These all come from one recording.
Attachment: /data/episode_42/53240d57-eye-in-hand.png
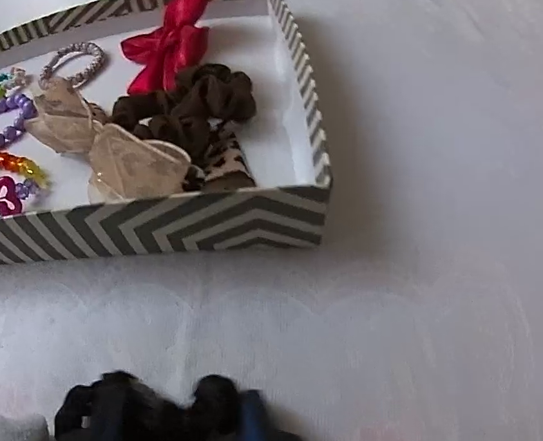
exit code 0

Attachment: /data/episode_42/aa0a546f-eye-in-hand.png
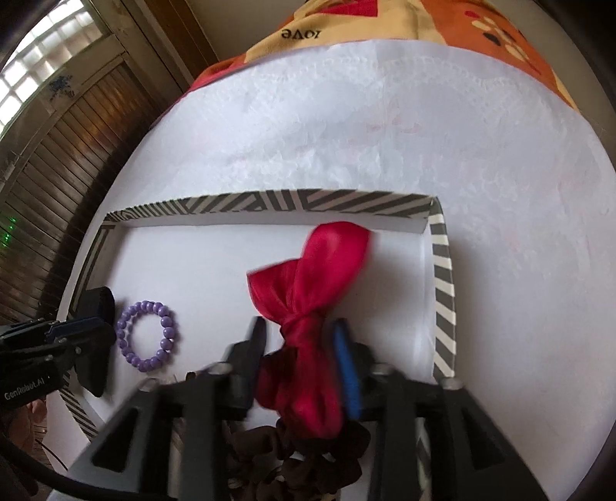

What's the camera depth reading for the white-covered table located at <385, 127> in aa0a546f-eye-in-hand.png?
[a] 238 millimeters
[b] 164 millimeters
b

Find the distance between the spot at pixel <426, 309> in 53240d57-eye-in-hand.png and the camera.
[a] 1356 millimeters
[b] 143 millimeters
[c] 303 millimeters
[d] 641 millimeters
b

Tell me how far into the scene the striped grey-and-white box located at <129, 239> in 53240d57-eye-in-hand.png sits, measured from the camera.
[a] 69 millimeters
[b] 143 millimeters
b

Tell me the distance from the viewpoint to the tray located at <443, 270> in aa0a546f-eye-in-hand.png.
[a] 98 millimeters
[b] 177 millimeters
a

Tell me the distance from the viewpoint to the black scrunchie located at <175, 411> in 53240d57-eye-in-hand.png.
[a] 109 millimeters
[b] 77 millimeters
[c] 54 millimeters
a

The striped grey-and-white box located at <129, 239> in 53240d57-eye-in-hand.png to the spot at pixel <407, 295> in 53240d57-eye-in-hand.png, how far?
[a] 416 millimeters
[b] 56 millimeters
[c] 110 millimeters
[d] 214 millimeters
c

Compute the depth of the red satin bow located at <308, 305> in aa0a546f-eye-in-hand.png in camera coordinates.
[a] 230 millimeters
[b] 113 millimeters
b

